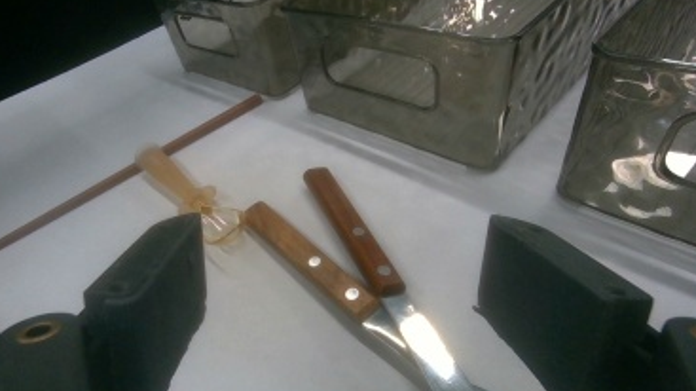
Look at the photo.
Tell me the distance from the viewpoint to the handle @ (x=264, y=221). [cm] 22.3 cm
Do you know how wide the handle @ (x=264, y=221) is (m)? 0.015 m
